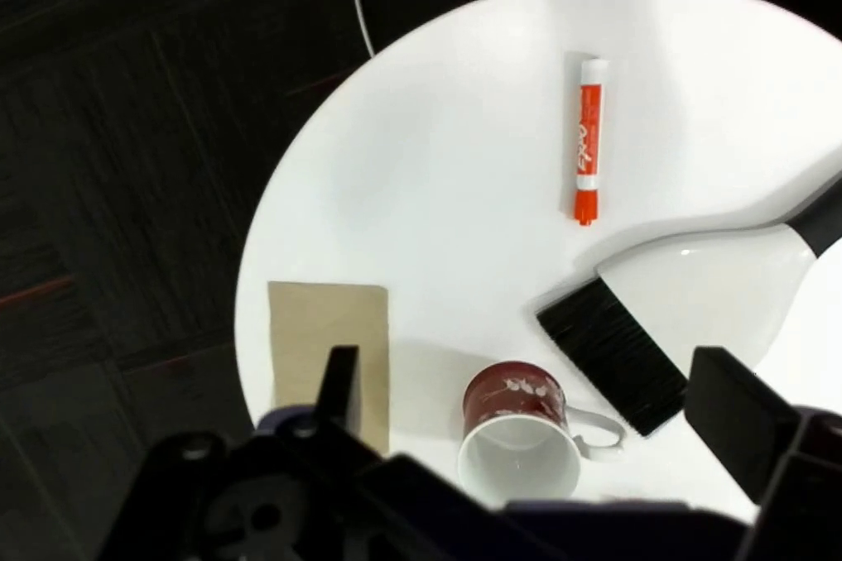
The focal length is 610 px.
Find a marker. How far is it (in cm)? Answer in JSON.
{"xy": [589, 136], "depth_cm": 44.9}
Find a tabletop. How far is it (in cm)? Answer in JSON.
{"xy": [445, 198], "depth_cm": 48.8}
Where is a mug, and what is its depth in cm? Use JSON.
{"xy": [514, 396], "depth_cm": 46.7}
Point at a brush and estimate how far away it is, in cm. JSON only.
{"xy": [702, 299], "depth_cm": 46.7}
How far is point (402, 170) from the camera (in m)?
0.483
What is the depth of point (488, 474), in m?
0.494
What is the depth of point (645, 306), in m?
0.476
